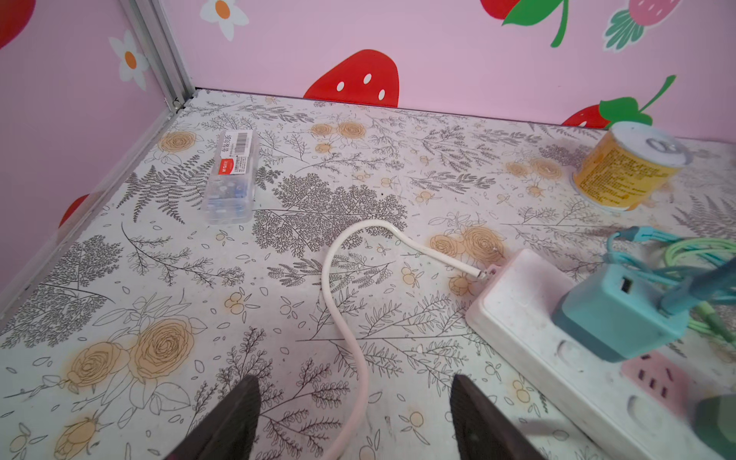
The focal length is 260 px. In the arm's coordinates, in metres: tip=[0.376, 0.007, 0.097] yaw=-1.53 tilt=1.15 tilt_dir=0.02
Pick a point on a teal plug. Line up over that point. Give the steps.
Teal plug: at (609, 315)
Going straight down, the gripper lands at: (349, 421)
Gap right in the picture ≈ 0.148 m
Gap up in the picture ≈ 0.042 m
Picture right, in the arm's axes = (cos(yaw), sin(yaw)) = (cos(-1.53), sin(-1.53)) = (0.041, -0.999)
Picture up, in the arm's axes = (-sin(yaw), cos(yaw)) = (0.999, 0.041)
Move = gap right × picture right + gap up × picture up = 0.148 × (0.041, -0.999) + 0.042 × (0.999, 0.041) = (0.048, -0.146) m
New position = tip + move = (0.376, 0.007) + (0.048, -0.146) = (0.424, -0.139) m
Length of the move = √(0.048² + (-0.146)²) = 0.154 m
Lined up already (within 0.02 m)? 0.154 ≥ 0.02, so no
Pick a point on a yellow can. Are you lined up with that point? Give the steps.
Yellow can: at (637, 155)
Going straight down, the gripper lands at: (349, 421)
Gap right in the picture ≈ 0.285 m
Gap up in the picture ≈ 0.203 m
Picture right, in the arm's axes = (cos(yaw), sin(yaw)) = (cos(-1.53), sin(-1.53)) = (0.041, -0.999)
Picture up, in the arm's axes = (-sin(yaw), cos(yaw)) = (0.999, 0.041)
Move = gap right × picture right + gap up × picture up = 0.285 × (0.041, -0.999) + 0.203 × (0.999, 0.041) = (0.214, -0.276) m
New position = tip + move = (0.376, 0.007) + (0.214, -0.276) = (0.590, -0.269) m
Length of the move = √(0.214² + (-0.276)²) = 0.349 m
Lined up (within 0.02 m)? 0.349 ≥ 0.02, so no
